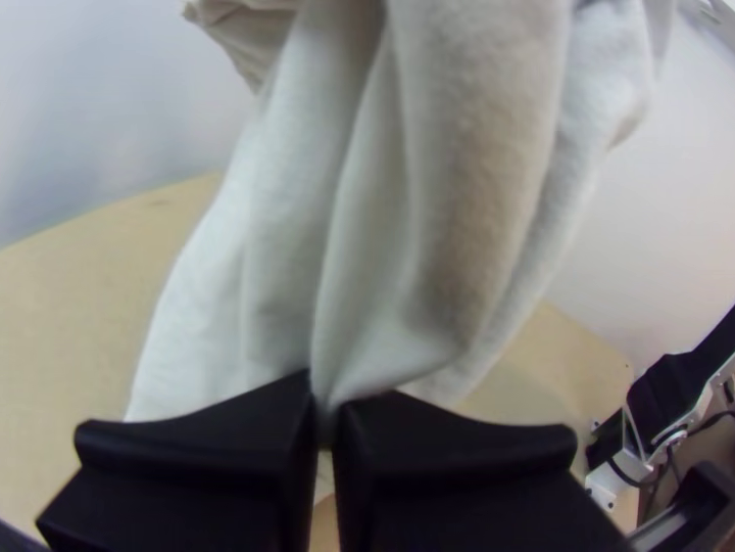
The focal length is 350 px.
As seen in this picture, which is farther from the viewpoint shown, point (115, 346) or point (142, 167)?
point (142, 167)

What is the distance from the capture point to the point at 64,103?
0.317 m

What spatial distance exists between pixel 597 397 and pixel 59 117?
0.840 meters

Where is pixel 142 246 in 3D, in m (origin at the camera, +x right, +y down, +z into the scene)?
(-0.252, -0.034, 0.338)

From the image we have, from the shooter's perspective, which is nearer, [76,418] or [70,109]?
[76,418]

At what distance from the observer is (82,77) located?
32.0cm

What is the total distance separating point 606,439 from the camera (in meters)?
0.278

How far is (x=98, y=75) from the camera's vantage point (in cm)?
34.2

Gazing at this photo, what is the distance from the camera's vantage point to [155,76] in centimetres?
43.3

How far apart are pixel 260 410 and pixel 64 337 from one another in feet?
0.935

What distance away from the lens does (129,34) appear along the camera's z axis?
344 millimetres

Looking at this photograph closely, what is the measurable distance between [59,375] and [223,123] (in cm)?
58.1

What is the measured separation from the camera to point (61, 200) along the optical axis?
15.31 inches

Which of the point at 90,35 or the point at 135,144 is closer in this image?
the point at 90,35

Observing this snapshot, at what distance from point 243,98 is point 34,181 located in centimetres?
44.1

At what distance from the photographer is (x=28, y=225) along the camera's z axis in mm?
346

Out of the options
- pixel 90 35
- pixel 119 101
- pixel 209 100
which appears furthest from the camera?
pixel 209 100

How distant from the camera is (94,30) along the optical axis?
0.952ft

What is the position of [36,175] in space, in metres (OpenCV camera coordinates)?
(-0.477, -0.155, 0.327)

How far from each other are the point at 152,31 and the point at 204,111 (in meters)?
0.205

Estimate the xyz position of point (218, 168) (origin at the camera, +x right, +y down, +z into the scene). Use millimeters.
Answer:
(-310, -232, 676)

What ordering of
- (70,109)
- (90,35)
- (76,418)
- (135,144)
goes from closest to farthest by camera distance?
1. (76,418)
2. (90,35)
3. (70,109)
4. (135,144)

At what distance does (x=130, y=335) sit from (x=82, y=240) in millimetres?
171
